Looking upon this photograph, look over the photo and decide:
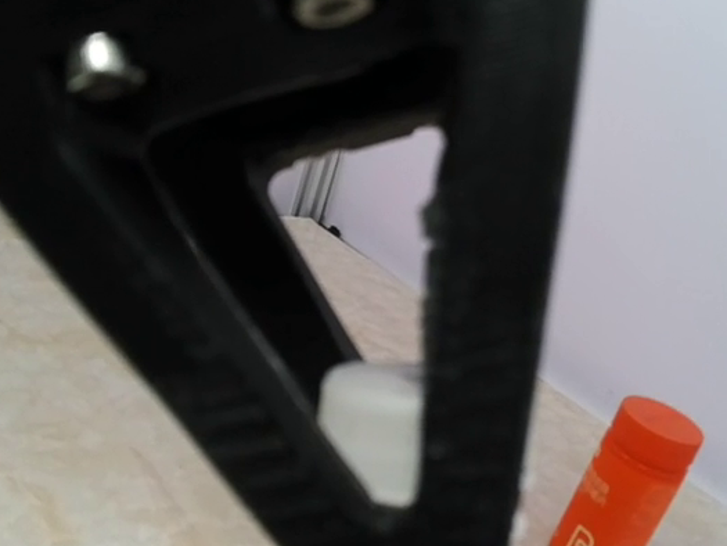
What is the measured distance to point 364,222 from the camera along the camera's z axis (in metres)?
0.915

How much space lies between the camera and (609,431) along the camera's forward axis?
0.379 m

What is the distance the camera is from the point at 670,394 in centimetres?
59.6

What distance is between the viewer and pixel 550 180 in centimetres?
5.5

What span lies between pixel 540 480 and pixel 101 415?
30.1 centimetres

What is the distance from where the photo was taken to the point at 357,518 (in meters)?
0.066

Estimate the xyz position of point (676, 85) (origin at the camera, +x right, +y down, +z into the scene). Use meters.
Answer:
(0.284, -0.171, 0.597)

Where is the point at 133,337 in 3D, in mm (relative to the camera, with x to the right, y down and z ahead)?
(-21, 6, 63)

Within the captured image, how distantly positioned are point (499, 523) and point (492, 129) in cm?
3.6

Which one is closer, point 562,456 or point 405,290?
point 562,456

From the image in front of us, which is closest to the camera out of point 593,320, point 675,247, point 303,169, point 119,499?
point 119,499

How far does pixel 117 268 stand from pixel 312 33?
0.087 ft

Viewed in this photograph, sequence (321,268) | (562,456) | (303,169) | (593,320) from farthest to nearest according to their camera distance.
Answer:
1. (303,169)
2. (321,268)
3. (593,320)
4. (562,456)

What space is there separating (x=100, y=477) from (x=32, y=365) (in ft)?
0.378

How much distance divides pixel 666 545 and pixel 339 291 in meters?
0.396

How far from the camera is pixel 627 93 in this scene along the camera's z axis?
63.5cm

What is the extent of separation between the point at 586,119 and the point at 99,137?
667 mm

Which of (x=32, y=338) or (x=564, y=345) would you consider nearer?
(x=32, y=338)

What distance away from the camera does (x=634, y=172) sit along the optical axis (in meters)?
0.629

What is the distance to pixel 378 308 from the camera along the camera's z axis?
0.709 meters

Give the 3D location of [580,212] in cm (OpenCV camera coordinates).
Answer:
(21.3, -5.9, 67.2)

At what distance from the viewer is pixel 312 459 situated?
0.066 metres

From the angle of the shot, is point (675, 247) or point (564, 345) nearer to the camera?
point (675, 247)
